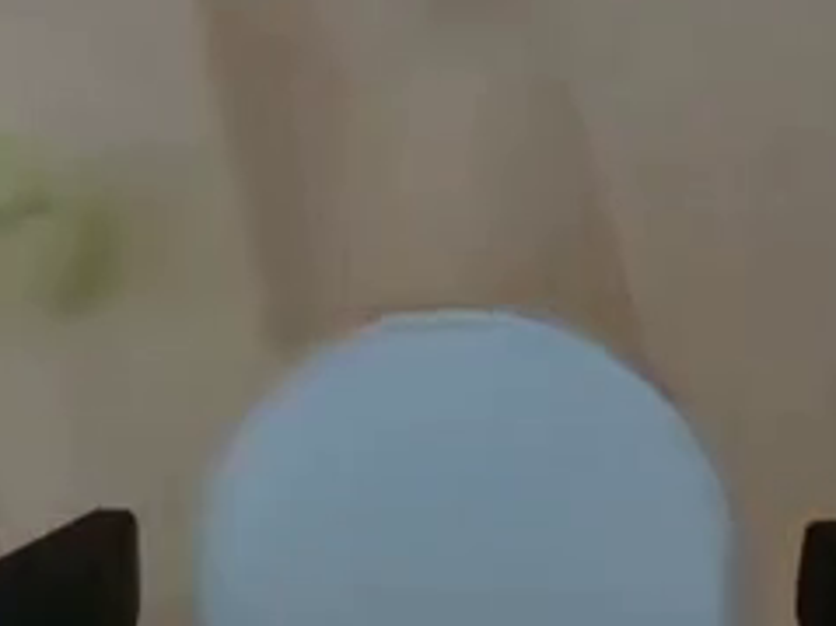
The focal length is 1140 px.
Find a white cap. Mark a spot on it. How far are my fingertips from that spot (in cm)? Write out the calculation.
Where the fingertips would meet: pixel (494, 583), depth ≈ 11.0 cm
White cap: pixel (470, 578), depth ≈ 9.9 cm
Forward = object depth - fingertip depth = 9.9 - 11.0 = -1.1 cm
Right of the fingertips ≈ -0.3 cm
Down from the fingertips ≈ -0.2 cm
Total distance = sqrt(forward^2 + right^2 + down^2) = sqrt((-1.1)^2 + (-0.3)^2 + (-0.2)^2) = 1.2 cm
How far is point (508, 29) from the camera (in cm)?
15.9
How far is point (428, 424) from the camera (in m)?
0.10
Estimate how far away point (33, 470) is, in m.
0.17
